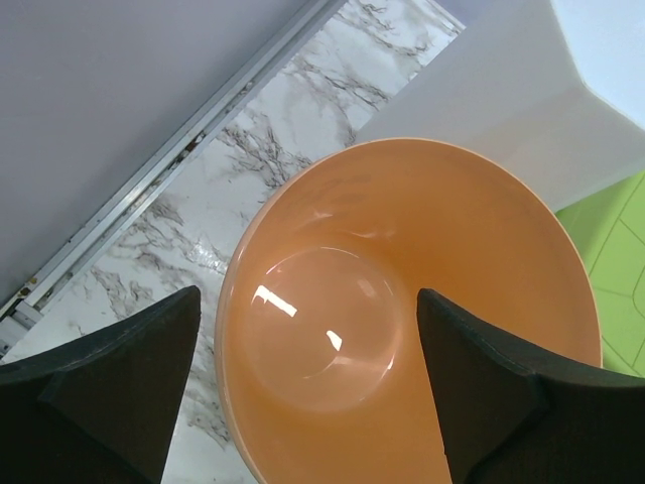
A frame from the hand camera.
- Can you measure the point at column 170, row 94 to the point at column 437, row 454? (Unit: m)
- Estimated: 0.423 m.
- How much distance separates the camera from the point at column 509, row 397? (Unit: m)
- 0.075 m, roughly.
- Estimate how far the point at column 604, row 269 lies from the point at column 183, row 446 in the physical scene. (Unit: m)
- Roughly 0.514 m.
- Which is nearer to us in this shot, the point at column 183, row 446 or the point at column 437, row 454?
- Pretty sure it's the point at column 437, row 454.
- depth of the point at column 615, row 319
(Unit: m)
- Approximately 0.460 m.
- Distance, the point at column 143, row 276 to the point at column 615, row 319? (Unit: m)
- Around 0.538 m.
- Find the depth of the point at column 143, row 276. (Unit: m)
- The depth is 0.414 m.
